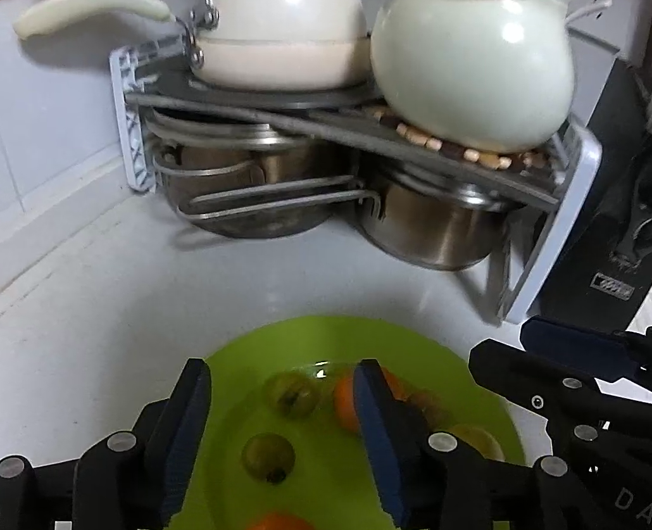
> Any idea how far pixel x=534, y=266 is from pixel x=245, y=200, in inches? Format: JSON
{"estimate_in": 8.7}
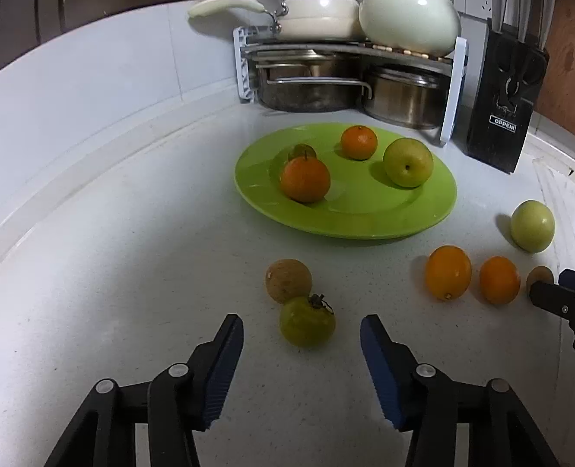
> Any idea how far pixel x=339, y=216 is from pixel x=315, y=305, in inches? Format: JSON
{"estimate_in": 3.6}
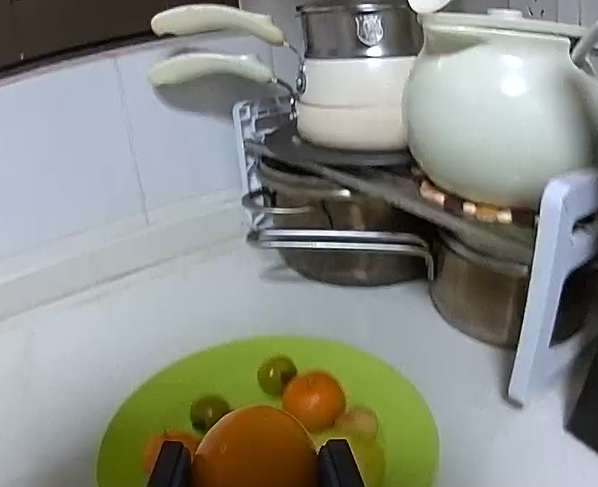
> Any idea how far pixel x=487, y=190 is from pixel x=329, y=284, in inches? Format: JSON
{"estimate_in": 9.1}
